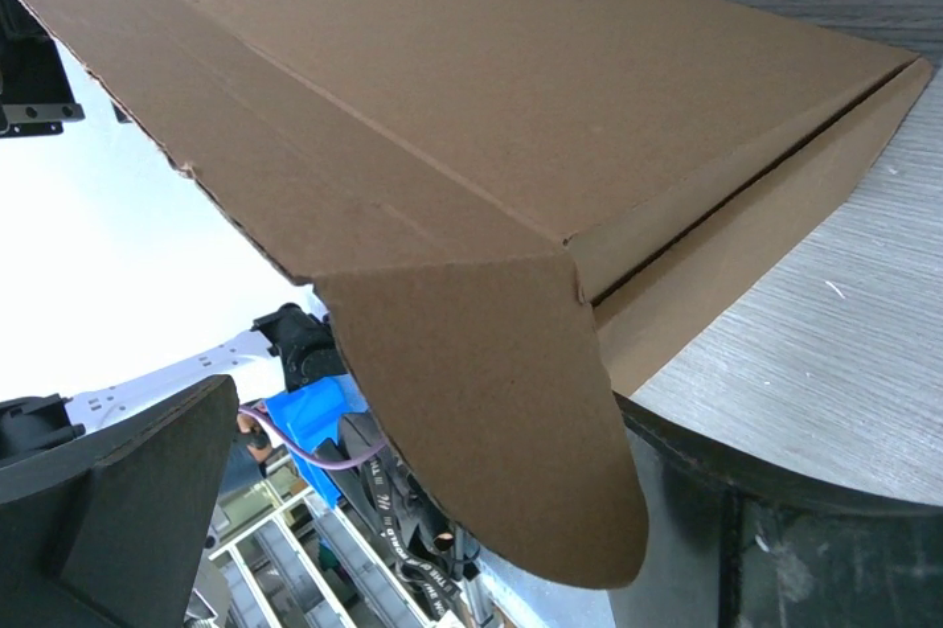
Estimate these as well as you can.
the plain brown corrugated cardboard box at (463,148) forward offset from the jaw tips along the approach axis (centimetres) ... 3.6
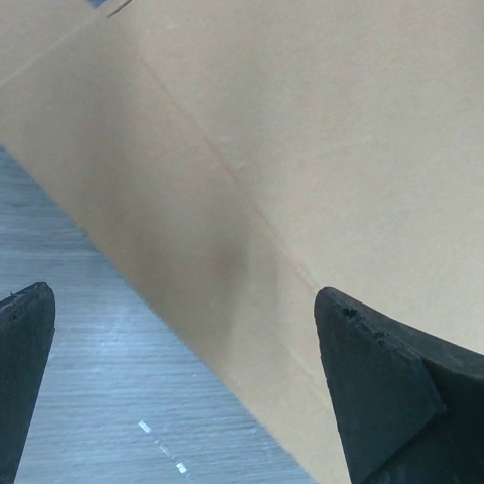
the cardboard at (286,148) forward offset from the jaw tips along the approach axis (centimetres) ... 6.6
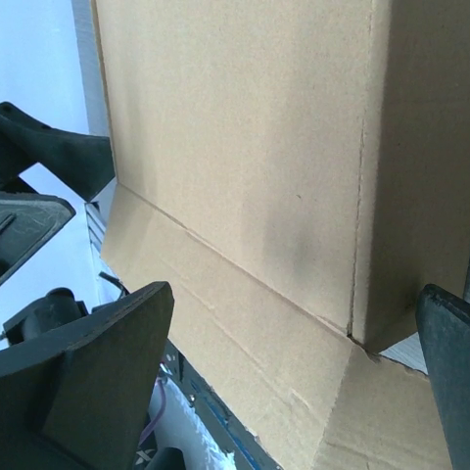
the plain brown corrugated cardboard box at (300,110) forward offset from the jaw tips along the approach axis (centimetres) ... 3.8
